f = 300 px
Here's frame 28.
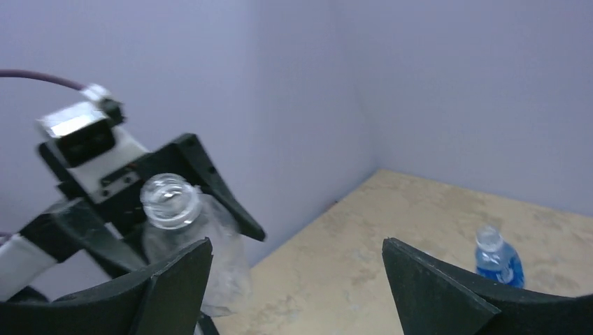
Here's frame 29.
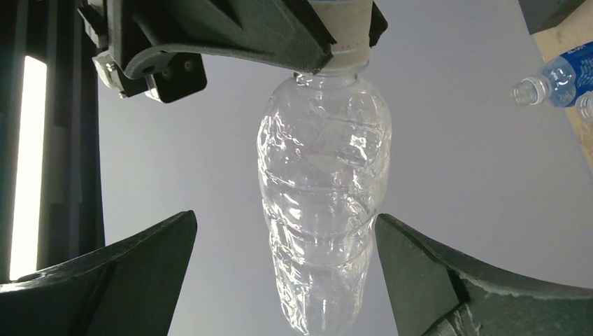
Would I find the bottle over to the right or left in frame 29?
right
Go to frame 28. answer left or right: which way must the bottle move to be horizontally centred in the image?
left
